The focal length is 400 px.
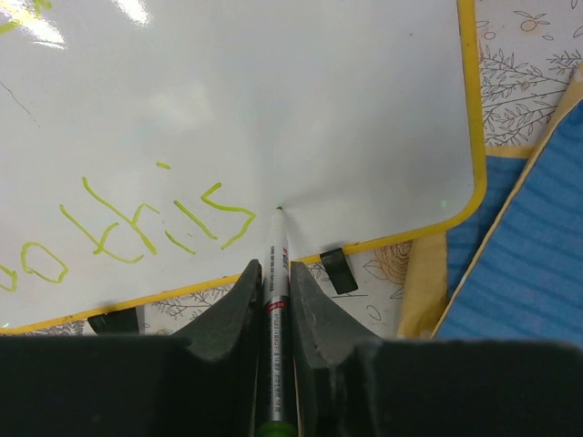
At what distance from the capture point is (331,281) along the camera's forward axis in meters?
0.249

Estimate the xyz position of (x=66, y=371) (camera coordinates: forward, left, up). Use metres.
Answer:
(0.031, 0.018, -0.012)

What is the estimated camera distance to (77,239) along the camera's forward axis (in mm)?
222

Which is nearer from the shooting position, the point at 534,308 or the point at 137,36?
the point at 137,36

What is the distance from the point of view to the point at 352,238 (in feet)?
0.709

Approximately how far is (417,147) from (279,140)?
63 mm

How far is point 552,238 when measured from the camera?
0.200m

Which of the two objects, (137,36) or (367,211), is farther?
(367,211)

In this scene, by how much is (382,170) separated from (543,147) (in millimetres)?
87

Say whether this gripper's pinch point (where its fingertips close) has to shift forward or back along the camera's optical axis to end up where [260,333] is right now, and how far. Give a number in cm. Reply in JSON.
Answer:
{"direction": "back", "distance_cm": 4.4}

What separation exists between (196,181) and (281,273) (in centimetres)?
8.6

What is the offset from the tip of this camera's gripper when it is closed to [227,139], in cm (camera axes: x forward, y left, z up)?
(3.0, 2.4, 5.6)

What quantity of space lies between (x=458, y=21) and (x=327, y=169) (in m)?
0.079

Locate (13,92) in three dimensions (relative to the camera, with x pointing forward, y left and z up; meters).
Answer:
(0.166, 0.121, 0.055)

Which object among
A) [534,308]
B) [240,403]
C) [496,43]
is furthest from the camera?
[496,43]

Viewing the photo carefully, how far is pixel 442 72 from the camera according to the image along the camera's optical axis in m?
0.158

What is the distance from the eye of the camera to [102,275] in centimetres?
24.0

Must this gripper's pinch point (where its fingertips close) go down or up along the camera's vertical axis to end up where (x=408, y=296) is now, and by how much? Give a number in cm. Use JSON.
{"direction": "down", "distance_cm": 2.4}

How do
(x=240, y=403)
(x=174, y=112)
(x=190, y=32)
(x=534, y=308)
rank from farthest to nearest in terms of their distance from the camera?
(x=534, y=308)
(x=174, y=112)
(x=190, y=32)
(x=240, y=403)

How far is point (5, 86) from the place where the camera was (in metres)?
0.165

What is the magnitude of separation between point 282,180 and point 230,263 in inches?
2.61

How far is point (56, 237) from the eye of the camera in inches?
8.70

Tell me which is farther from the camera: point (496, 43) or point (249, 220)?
point (496, 43)

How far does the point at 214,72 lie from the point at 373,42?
0.064 m

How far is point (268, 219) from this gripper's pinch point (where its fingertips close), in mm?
63

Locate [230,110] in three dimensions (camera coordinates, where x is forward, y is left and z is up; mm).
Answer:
(170, 27, 47)

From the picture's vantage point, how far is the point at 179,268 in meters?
0.234
